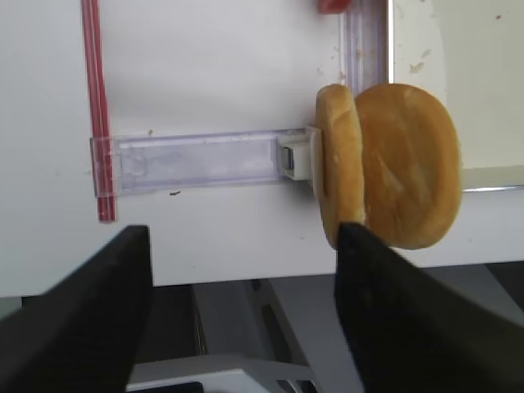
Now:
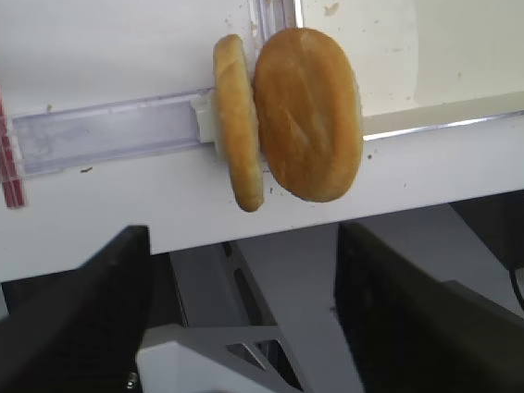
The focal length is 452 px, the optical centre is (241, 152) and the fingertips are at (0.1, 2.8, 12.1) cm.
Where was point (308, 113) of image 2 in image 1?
[406, 164]
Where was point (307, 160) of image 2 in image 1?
[400, 207]
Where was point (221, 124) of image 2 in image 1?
[330, 166]
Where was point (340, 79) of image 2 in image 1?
[444, 136]
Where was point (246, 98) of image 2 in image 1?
[360, 145]
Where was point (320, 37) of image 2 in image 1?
[425, 95]
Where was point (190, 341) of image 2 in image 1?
[252, 371]
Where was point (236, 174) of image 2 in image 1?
[343, 214]
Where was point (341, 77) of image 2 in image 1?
[445, 134]
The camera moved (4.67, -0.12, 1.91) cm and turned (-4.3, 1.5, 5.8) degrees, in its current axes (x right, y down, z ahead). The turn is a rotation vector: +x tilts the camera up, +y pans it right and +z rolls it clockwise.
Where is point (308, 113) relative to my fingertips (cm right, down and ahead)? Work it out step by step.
Same point in image 1: (406, 164)
Lens distortion: small
Corrected for the turn = (406, 164) rotated by (4.3, -1.5, -5.8) degrees = (392, 114)
Parallax in x = 392 − 308 = 84 px
Pixels from centre = 392 − 241 = 151 px
Depth = (focal length × move right − pixels from centre × move ahead) / parallax = (452 × 4.67 − 151 × 1.91) / 84 = (2110.84 − 288.41) / 84 = 1822.43 / 84 = 21.7 cm
Right of the camera = (x − centre x) × depth / focal length = (308 − 241) × 21.7 / 452 = 3.2 cm
Down from the camera = (y − centre y) × depth / focal length = (113 − 152) × 21.7 / 452 = -1.9 cm
From the fingertips = (right, down, depth) − fingertips = (3.2, -1.9, 21.7) − (0.1, 2.8, 12.1) = (3.1, -4.7, 9.6) cm
Would closing now pinch that exact spot? no
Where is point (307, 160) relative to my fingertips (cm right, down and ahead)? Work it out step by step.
Same point in image 1: (400, 207)
Lens distortion: small
Corrected for the turn = (400, 207) rotated by (4.3, -1.5, -5.8) degrees = (389, 157)
Parallax in x = 389 − 307 = 82 px
Pixels from centre = 389 − 241 = 148 px
Depth = (focal length × move right − pixels from centre × move ahead) / parallax = (452 × 4.67 − 148 × 1.91) / 82 = (2110.84 − 282.68) / 82 = 1828.16 / 82 = 22.3 cm
Right of the camera = (x − centre x) × depth / focal length = (307 − 241) × 22.3 / 452 = 3.3 cm
Down from the camera = (y − centre y) × depth / focal length = (160 − 152) × 22.3 / 452 = 0.4 cm
From the fingertips = (right, down, depth) − fingertips = (3.3, 0.4, 22.3) − (0.1, 2.8, 12.1) = (3.2, -2.4, 10.2) cm
Would closing now pinch that exact spot? no
